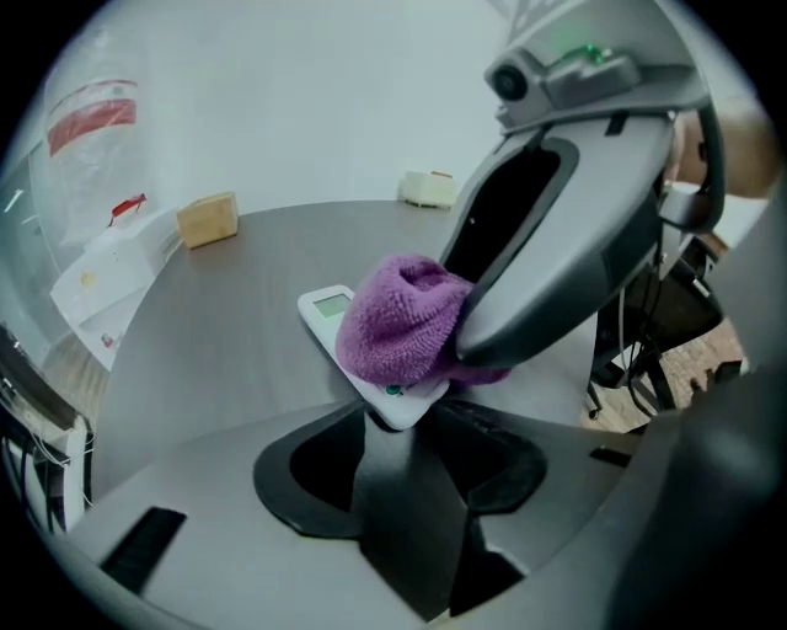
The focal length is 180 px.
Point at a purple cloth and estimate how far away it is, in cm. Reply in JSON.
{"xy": [395, 337], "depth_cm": 6.8}
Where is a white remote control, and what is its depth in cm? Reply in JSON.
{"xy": [400, 405], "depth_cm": 9.5}
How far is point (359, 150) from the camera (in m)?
0.530
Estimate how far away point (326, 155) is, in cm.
48.3
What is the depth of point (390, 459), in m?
0.084
